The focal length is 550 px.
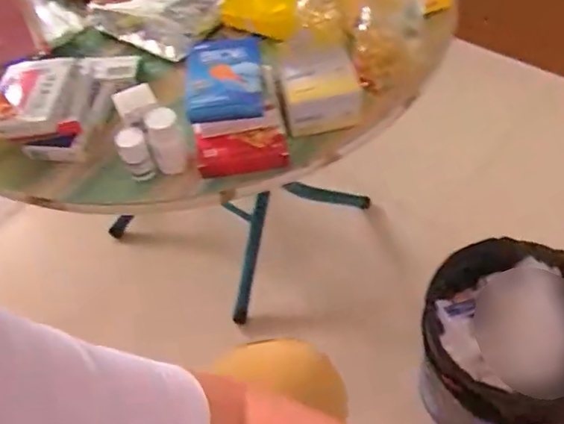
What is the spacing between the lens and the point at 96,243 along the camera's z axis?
41.69 inches

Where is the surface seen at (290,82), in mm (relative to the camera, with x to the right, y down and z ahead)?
(8, -122, 518)

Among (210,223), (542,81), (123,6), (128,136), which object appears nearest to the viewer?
(128,136)

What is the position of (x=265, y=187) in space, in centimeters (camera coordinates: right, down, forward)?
(-1.5, -2.3, 51.4)

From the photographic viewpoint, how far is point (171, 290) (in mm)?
1055

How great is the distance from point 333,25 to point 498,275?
1.323 ft

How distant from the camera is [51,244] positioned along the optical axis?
1059 millimetres

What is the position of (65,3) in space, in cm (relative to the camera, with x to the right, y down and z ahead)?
(-27.7, -26.7, 70.5)

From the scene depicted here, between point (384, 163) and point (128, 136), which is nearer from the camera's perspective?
point (128, 136)

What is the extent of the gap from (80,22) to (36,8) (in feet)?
0.25

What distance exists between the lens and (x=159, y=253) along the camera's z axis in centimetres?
106.1

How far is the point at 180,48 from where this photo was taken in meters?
0.63

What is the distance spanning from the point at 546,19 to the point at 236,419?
1139 millimetres

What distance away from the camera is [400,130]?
4.287 feet

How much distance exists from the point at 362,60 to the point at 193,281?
63.3 centimetres

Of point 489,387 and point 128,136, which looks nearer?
point 128,136

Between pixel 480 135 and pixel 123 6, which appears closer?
pixel 123 6

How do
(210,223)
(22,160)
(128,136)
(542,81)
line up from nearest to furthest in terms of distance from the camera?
(128,136) < (22,160) < (210,223) < (542,81)

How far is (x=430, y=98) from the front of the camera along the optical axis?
1.25 meters

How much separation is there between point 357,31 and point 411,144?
84.4 cm

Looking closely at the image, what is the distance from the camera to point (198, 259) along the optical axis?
3.437 ft

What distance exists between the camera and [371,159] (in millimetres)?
1326

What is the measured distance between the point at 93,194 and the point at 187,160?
9.2 centimetres
